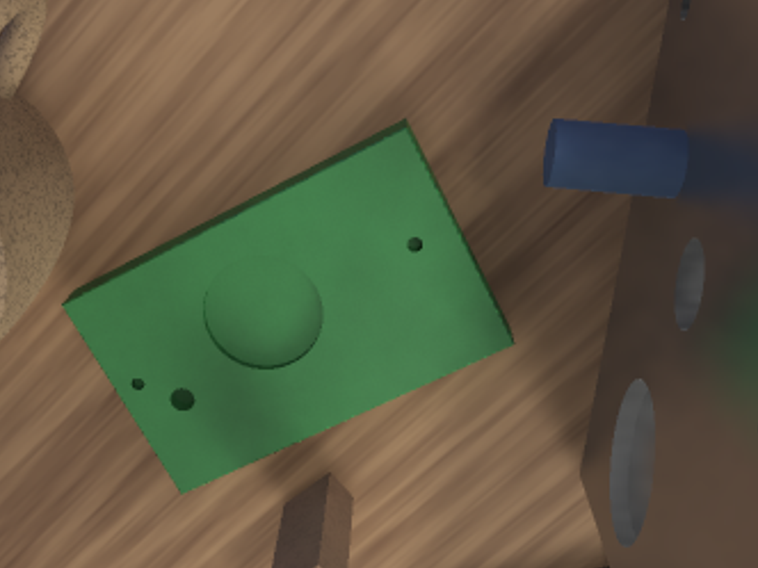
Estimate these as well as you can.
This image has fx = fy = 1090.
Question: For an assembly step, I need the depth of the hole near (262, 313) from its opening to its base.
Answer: ~0.003 m

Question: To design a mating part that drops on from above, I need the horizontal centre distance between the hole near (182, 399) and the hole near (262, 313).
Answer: ~0.040 m

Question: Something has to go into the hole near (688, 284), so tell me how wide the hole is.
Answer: ~0.023 m

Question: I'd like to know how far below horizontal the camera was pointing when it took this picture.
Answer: ~72 deg

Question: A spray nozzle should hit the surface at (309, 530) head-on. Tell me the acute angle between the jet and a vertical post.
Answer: ~90 deg

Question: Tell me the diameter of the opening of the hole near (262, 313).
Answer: ~0.037 m

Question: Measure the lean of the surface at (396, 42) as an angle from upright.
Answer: ~90 deg

